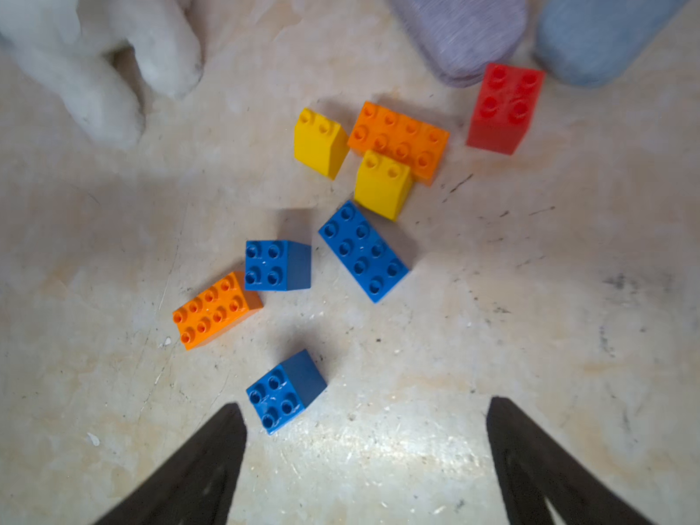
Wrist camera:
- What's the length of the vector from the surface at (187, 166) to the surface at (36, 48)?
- 109 millimetres
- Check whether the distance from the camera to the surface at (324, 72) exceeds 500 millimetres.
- No
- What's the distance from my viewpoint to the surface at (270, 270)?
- 200 millimetres
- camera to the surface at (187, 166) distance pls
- 271 millimetres
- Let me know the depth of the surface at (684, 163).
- 171 millimetres
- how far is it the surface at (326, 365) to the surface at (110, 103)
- 274 millimetres
